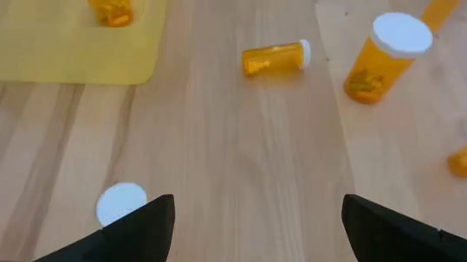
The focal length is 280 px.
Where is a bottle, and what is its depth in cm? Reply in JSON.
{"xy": [398, 42], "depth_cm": 20.6}
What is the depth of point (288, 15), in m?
0.317
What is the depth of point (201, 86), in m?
0.263
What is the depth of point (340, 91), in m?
0.267
